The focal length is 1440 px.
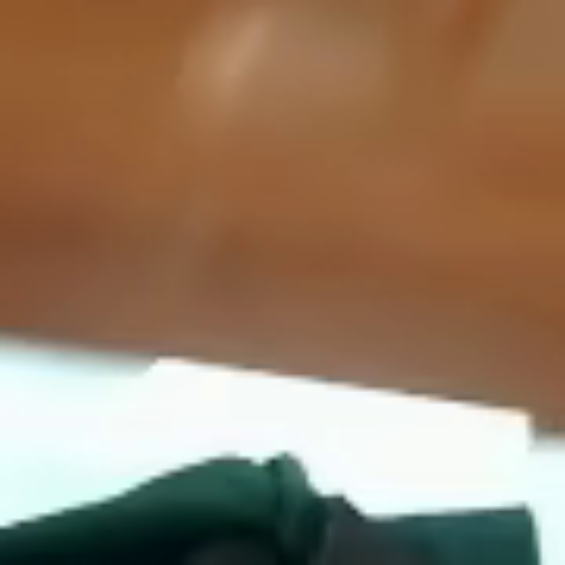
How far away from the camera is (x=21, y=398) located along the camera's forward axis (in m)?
0.761

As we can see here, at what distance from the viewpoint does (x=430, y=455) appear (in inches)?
31.87

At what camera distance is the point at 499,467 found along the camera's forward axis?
817 millimetres

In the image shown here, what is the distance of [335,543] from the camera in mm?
178

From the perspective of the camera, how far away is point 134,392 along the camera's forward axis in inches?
30.80

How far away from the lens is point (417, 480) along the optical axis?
797 millimetres

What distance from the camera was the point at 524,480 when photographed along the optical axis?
0.818m

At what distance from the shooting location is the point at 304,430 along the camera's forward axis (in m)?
0.797

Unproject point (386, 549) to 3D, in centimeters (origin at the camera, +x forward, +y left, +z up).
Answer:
(17.4, -1.3, -3.2)

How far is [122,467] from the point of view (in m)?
0.751
